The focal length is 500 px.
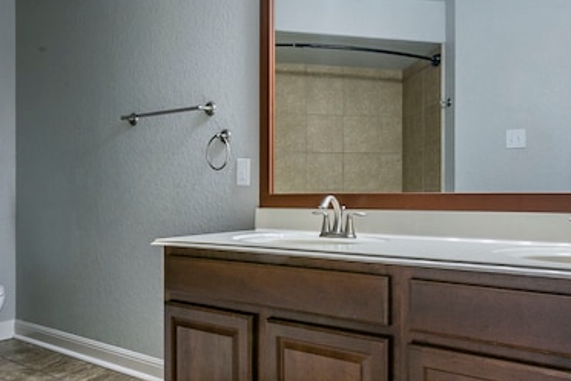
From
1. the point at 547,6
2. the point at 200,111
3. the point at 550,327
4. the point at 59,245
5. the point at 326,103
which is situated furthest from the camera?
the point at 59,245

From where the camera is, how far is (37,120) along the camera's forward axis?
334 centimetres

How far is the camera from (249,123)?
221cm

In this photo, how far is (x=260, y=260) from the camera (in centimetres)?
144

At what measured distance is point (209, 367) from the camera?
1.55 metres

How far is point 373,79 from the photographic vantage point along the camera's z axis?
1.88 m

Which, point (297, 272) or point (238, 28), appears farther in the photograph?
point (238, 28)

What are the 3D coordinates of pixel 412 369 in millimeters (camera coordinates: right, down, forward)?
(294, 414, 1117)

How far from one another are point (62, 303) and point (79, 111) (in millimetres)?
1141

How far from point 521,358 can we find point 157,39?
229 cm

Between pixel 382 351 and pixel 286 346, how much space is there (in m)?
0.31

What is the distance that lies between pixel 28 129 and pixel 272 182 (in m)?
2.06

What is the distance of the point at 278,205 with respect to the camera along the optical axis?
6.83ft

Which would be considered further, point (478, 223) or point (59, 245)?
point (59, 245)

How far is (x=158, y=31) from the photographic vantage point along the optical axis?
103 inches

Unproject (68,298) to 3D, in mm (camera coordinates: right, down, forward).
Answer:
(-1265, 645, 3107)

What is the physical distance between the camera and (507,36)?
1558 millimetres

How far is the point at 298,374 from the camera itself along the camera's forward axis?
1331mm

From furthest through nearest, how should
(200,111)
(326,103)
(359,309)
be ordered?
1. (200,111)
2. (326,103)
3. (359,309)

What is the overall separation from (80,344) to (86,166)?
103cm

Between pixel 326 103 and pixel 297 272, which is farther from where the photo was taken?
pixel 326 103

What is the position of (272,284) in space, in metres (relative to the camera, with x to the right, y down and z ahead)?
(-0.03, 0.26, 1.40)

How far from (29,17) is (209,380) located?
2868 millimetres
